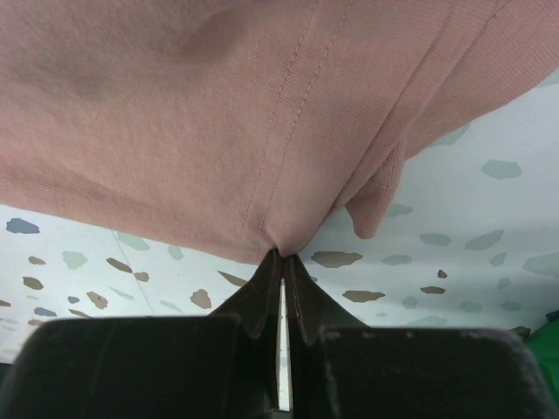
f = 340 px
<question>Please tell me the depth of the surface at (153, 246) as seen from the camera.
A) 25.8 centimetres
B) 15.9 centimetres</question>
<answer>B</answer>
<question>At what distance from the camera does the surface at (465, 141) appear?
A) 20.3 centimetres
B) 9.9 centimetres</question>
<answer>B</answer>
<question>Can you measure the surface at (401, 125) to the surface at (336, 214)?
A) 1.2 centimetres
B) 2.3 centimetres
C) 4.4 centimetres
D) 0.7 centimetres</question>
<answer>C</answer>
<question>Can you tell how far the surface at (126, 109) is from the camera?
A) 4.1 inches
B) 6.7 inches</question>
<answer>A</answer>
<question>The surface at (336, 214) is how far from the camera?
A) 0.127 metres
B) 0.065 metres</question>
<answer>A</answer>
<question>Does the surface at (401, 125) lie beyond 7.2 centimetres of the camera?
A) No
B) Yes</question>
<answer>B</answer>
